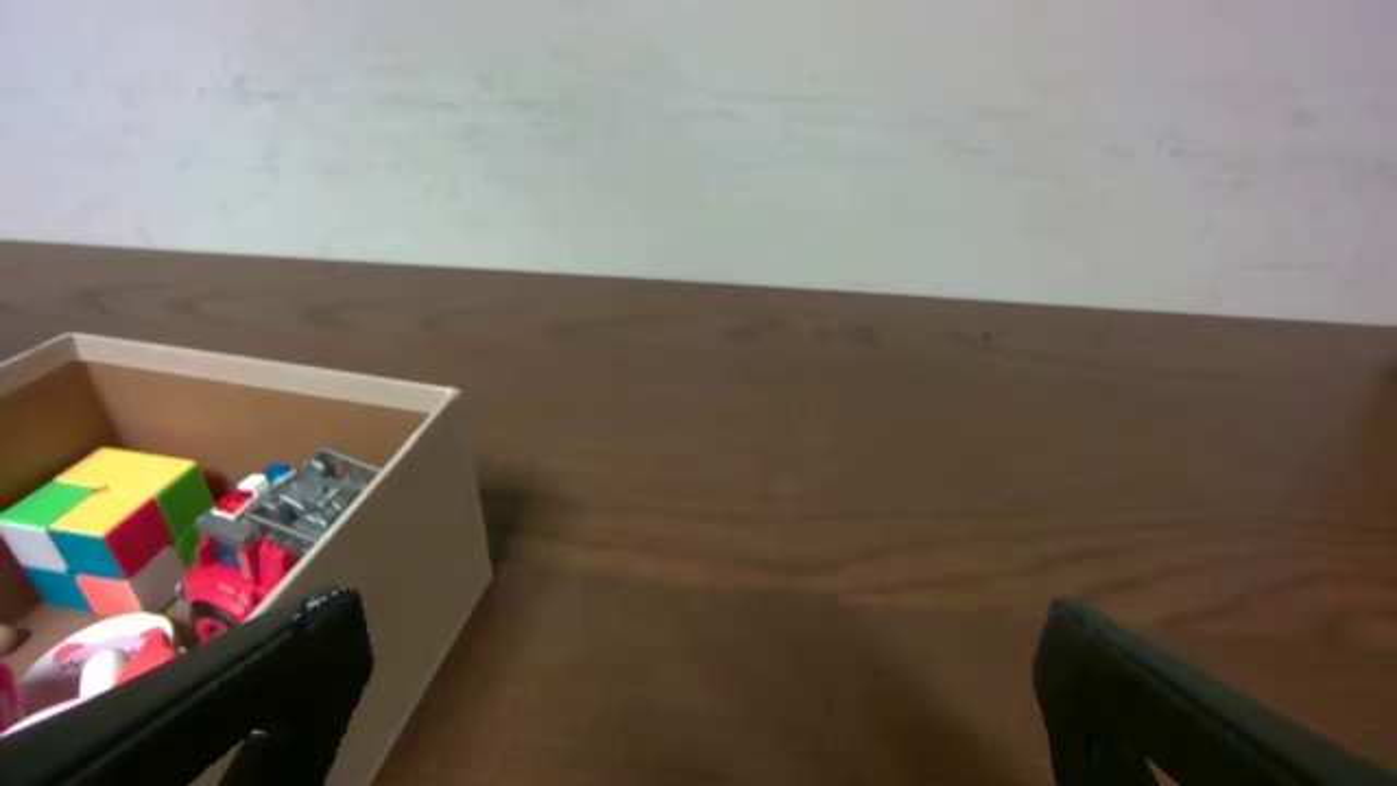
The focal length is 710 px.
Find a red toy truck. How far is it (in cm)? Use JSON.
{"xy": [269, 520], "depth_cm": 24.3}
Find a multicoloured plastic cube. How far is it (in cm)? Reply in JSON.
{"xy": [99, 533], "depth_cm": 27.0}
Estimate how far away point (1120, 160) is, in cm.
52.8
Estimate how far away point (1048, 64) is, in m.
0.49
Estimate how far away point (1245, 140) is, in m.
0.52
